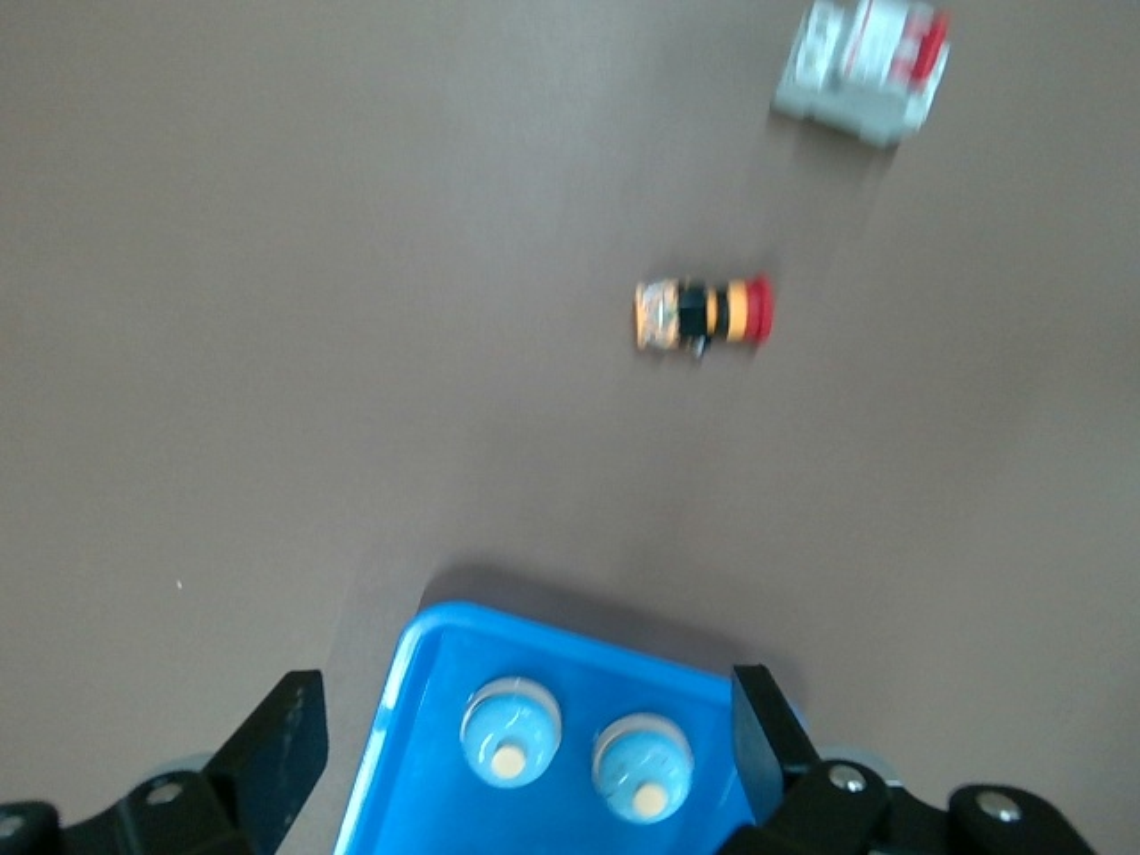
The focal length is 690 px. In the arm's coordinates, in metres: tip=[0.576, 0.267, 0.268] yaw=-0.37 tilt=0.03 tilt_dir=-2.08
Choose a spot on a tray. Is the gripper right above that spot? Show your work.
Tray: at (417, 668)
Spot straight below the gripper: (554, 463)
Error right in the image ~ -0.085 m
Error up in the image ~ -0.122 m
Image right, in the arm's axes = (cos(yaw), sin(yaw)) = (cos(-0.37), sin(-0.37)) = (0.932, -0.362)
Image up, in the arm's axes = (-sin(yaw), cos(yaw)) = (0.362, 0.932)
Move = error right * image right + error up * image up = -0.085 * (0.932, -0.362) + (-0.122) * (0.362, 0.932) = (-0.123, -0.083) m
New position = tip + move = (0.576, 0.267) + (-0.123, -0.083) = (0.453, 0.184) m
Length of the move = sqrt((-0.123)**2 + (-0.083)**2) = 0.148 m
Lined up (within 0.02 m)? 0.148 >= 0.02, so no
